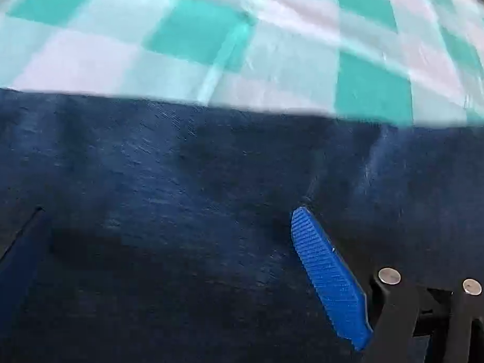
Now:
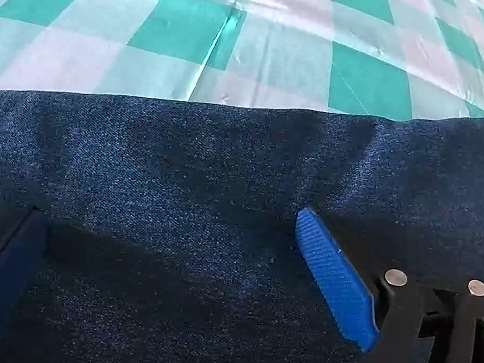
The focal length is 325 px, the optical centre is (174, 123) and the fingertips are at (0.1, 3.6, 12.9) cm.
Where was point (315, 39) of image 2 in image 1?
[323, 45]
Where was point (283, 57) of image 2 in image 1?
[293, 62]
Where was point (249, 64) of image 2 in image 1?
[260, 69]
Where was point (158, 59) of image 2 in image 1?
[174, 62]
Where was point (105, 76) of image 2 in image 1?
[123, 78]
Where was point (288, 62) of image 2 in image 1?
[297, 68]
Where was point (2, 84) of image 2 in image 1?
[22, 85]
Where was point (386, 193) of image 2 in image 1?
[389, 194]
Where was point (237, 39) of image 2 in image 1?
[249, 44]
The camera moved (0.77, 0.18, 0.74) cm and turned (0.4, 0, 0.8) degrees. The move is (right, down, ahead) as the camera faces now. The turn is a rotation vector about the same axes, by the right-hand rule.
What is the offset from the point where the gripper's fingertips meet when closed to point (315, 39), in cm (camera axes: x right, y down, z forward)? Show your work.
Same point in image 1: (323, 45)
Lens distortion: too large to triangulate
Estimated depth ≈ 18.5 cm
Right of the camera ≈ 8.8 cm
Down from the camera ≈ -5.3 cm
From the fingertips = (right, down, depth) - fingertips = (8.8, -5.3, 18.5) - (0.1, 3.6, 12.9) = (8.7, -8.9, 5.6) cm
Between the fingers? no
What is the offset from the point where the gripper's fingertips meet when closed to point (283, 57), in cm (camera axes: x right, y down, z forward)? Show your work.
Same point in image 1: (293, 62)
Lens distortion: small
Corrected for the turn = (293, 62) rotated by (-0.4, 0, -0.8) degrees = (292, 63)
Parallax in x = 292 - 283 = 9 px, too small to triangulate
Estimated depth ≈ 17.4 cm
Right of the camera ≈ 6.1 cm
Down from the camera ≈ -3.7 cm
From the fingertips = (right, down, depth) - fingertips = (6.1, -3.7, 17.4) - (0.1, 3.6, 12.9) = (6.0, -7.3, 4.5) cm
Between the fingers? no
